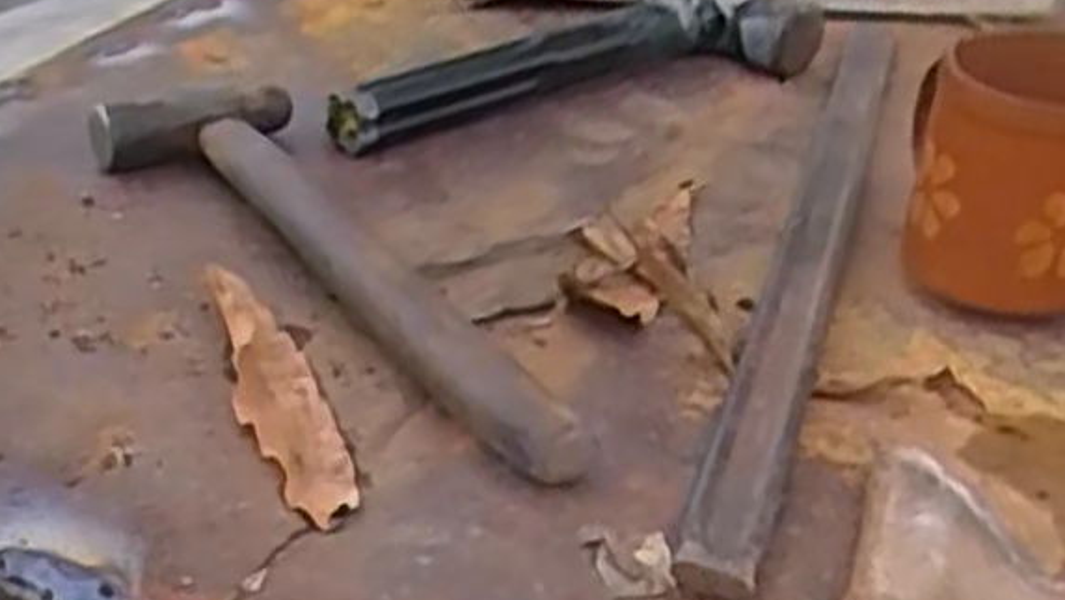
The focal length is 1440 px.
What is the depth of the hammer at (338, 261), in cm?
51.3
